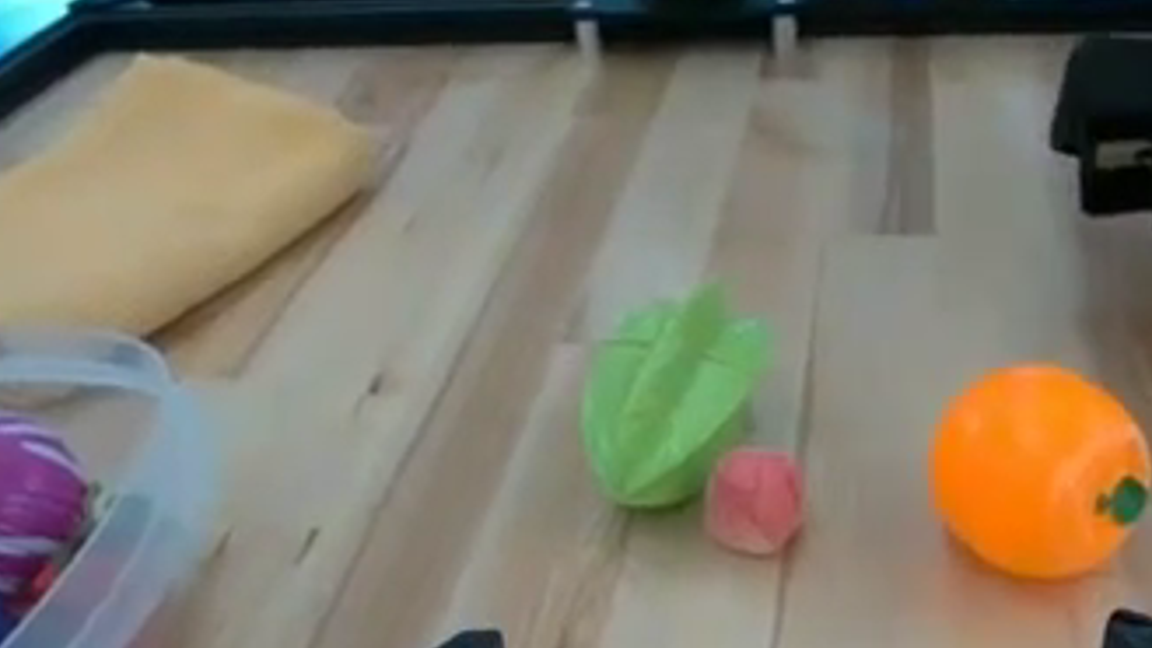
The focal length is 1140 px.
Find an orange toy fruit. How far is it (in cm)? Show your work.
Pixel: (1038, 443)
Edge pixels: (933, 471), (1150, 471)
Span in pixels = 1150 - 933 = 217 px
Real span ≈ 5.4 cm
Depth = focal length · real span / span in pixels = 1140 · 5.4 / 217 = 28.4 cm
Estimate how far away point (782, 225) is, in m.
0.470
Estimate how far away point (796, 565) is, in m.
0.319
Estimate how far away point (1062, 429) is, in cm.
28.3
